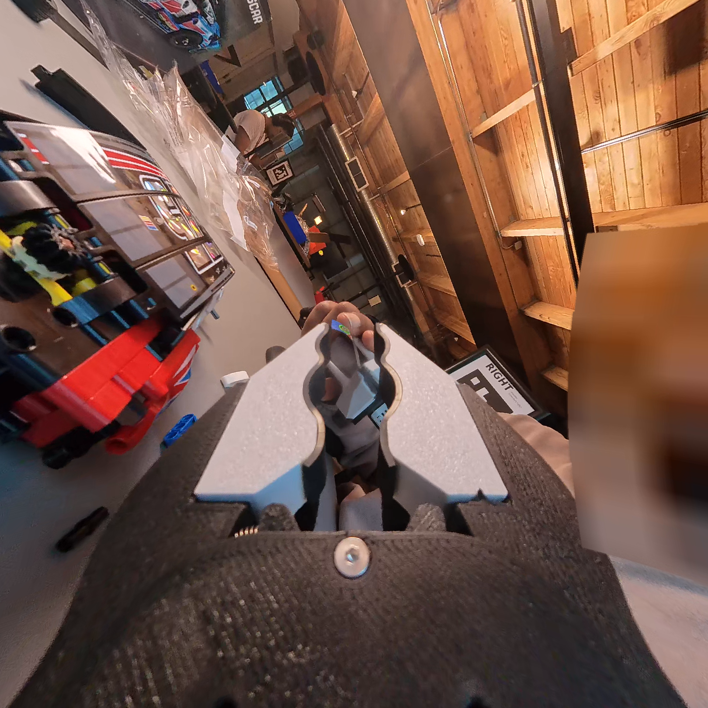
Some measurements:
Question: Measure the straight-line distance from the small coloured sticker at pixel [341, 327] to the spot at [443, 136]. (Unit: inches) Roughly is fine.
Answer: Between the small coloured sticker at pixel [341, 327] and the spot at [443, 136], the distance is 173 inches.

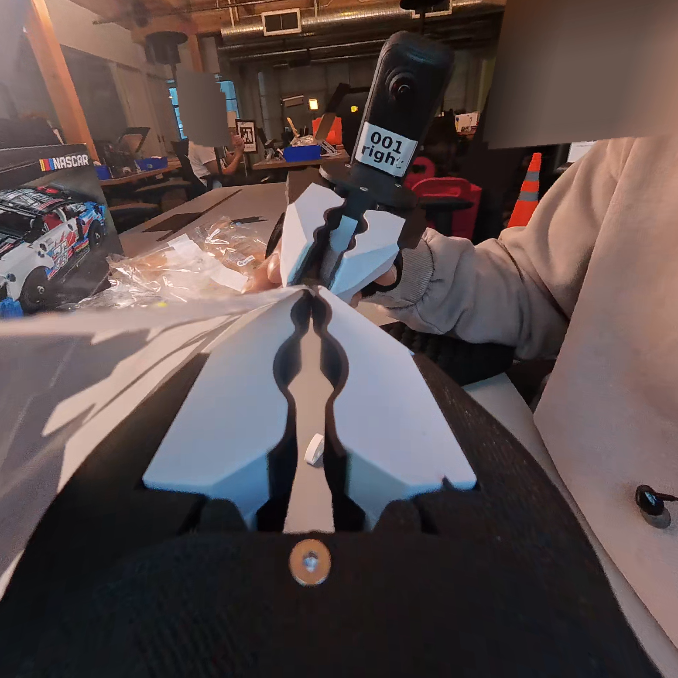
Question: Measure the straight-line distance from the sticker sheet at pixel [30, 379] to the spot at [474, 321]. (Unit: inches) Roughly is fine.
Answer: Between the sticker sheet at pixel [30, 379] and the spot at [474, 321], the distance is 15 inches.

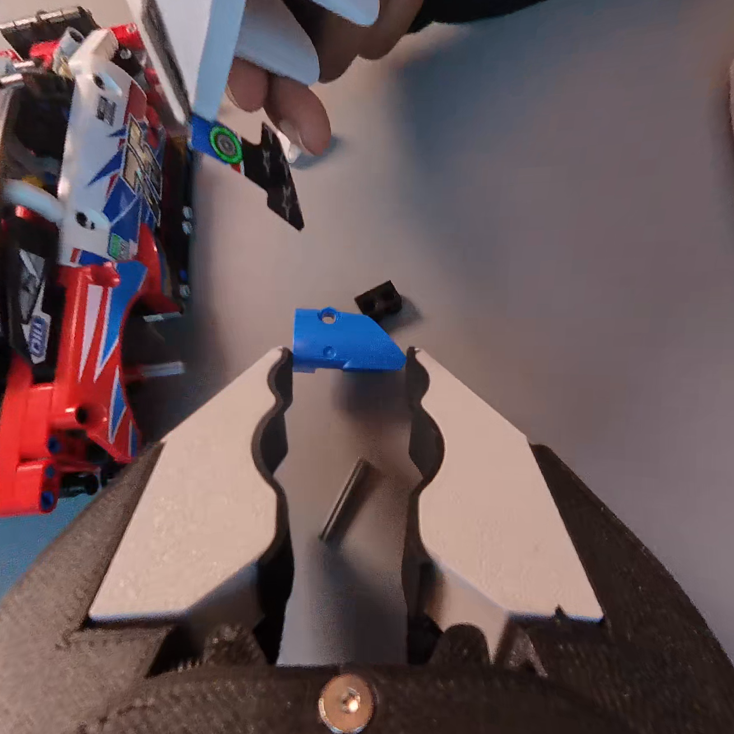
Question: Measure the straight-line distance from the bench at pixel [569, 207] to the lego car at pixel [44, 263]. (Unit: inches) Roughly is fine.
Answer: Between the bench at pixel [569, 207] and the lego car at pixel [44, 263], the distance is 8 inches.

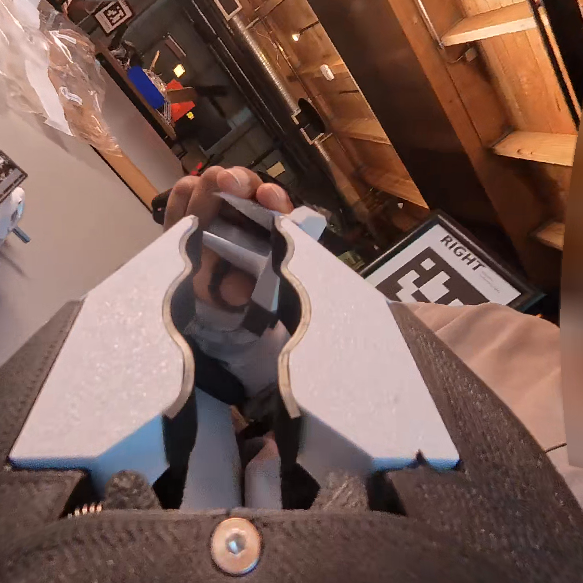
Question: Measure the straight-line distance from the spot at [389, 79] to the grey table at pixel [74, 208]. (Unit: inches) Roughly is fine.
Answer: Between the spot at [389, 79] and the grey table at pixel [74, 208], the distance is 168 inches.

